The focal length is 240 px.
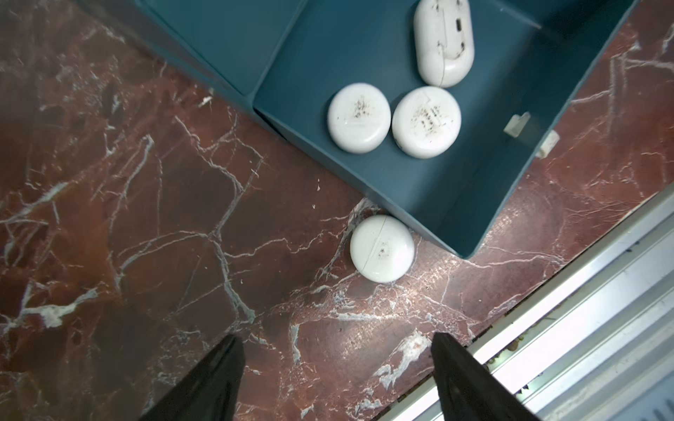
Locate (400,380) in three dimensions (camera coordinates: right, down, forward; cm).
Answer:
(5.3, 13.3, 19.6)

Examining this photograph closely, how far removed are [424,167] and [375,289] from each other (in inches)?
4.07

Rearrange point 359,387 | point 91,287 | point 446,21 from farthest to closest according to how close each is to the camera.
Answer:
1. point 91,287
2. point 359,387
3. point 446,21

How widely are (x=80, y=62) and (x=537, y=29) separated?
0.42m

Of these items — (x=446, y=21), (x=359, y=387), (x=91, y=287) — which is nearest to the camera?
(x=446, y=21)

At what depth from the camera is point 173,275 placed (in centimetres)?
21.9

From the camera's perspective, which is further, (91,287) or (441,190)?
(91,287)

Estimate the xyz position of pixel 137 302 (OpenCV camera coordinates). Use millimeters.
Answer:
(-188, 83, 223)

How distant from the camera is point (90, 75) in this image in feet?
0.76

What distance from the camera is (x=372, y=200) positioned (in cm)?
19.6

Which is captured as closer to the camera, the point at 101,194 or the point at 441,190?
the point at 441,190

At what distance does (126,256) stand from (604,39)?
38.0 cm

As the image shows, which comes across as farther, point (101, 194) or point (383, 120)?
point (101, 194)

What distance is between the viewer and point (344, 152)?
0.20 meters

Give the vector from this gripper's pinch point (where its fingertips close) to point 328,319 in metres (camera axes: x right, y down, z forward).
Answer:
(-0.007, 0.038, 0.107)

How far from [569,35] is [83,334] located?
0.49 metres

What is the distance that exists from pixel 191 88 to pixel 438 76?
0.711ft

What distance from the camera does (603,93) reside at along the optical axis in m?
0.18

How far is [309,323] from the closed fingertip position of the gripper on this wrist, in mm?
119

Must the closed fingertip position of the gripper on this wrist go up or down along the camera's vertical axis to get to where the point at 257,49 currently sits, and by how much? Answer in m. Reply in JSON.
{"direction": "up", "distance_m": 0.125}

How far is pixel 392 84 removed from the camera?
19.8cm

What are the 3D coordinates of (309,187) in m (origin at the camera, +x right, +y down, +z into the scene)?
(-0.024, -0.018, 0.207)

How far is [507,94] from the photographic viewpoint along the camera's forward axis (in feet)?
0.62

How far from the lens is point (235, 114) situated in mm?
216

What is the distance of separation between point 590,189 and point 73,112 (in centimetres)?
46.8

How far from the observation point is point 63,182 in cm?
23.3

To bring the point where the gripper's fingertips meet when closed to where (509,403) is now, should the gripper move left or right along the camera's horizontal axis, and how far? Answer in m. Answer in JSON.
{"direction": "right", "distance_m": 0.044}
